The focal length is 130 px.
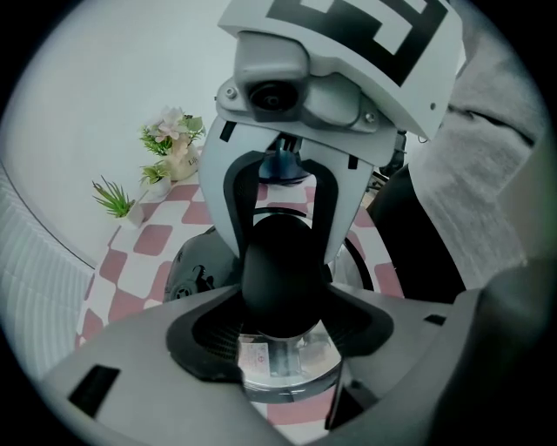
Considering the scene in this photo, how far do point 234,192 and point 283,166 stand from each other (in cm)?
18.7

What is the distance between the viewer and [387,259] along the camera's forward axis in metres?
0.188

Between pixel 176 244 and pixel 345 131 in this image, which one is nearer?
pixel 345 131

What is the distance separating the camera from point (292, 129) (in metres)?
0.075

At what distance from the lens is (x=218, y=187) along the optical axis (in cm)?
9.8

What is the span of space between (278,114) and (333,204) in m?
0.076

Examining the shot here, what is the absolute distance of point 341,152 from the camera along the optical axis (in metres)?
0.082

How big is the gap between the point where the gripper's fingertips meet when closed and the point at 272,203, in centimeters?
17.7

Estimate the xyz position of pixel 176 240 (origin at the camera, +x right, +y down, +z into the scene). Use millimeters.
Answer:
(-176, 34, 192)

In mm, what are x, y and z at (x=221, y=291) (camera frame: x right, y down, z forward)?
(-36, 45, 75)

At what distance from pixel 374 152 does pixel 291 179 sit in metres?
0.212

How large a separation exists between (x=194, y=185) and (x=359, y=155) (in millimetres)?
350

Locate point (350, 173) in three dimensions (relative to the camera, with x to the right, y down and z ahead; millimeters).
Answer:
(55, -36, 89)

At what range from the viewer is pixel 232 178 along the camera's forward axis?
96mm

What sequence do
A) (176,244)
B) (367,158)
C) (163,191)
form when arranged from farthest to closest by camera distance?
(163,191), (176,244), (367,158)

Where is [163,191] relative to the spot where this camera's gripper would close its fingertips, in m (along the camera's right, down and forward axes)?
(-0.286, -0.126, 0.144)

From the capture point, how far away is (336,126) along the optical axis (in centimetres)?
6.5

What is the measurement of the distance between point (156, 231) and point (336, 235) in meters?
0.302

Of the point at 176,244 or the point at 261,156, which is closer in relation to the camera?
the point at 261,156

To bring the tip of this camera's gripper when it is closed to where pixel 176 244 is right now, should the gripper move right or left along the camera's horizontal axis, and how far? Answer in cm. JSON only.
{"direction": "left", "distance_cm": 18.0}

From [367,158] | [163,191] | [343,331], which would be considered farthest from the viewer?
[163,191]

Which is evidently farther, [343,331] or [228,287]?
[228,287]

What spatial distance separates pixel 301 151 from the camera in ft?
0.278

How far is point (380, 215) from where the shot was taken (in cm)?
24.8

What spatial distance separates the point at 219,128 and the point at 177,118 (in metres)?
0.284

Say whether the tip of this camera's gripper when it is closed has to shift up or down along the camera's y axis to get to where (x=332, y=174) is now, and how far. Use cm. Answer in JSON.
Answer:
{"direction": "up", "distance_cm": 8.8}

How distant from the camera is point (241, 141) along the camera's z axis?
80mm
